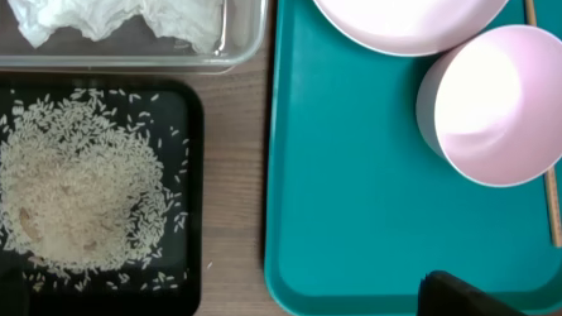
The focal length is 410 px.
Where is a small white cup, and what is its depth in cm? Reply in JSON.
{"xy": [503, 91], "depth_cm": 34.2}
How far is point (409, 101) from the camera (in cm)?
34.3
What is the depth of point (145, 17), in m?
0.291
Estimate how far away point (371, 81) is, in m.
0.338
